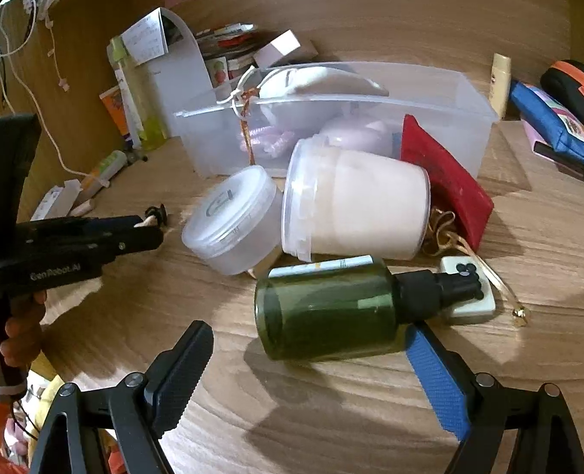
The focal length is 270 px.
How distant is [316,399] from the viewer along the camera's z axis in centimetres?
10.2

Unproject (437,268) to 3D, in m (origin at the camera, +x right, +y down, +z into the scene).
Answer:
(0.083, 0.017, 0.136)

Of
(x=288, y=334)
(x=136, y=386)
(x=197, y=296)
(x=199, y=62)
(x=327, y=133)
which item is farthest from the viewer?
(x=199, y=62)

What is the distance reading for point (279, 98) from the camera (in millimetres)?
168

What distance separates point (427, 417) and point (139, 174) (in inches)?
15.93

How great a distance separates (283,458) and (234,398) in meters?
0.04

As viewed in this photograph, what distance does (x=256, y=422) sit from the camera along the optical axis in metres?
0.10

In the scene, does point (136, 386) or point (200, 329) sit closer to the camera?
point (136, 386)

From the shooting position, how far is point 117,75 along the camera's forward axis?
11.55 inches

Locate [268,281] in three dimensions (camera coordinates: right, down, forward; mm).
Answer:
(-10, 18, 107)

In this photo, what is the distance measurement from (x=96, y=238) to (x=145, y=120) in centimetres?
31.8

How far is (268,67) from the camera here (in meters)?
0.33

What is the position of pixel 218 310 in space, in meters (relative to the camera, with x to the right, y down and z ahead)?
(-0.043, 0.042, 0.147)

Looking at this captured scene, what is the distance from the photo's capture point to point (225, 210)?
0.464ft

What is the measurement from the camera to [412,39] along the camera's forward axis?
0.938 feet

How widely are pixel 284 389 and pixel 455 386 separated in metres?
0.08

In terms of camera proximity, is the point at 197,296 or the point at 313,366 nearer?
the point at 313,366

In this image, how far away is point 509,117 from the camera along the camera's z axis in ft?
0.91

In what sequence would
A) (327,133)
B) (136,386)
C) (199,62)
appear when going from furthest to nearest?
(199,62) > (327,133) > (136,386)

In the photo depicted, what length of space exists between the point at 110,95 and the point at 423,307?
0.55m

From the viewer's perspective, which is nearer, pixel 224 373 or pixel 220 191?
pixel 224 373

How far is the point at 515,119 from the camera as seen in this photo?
0.27m

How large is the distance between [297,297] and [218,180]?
0.19 m
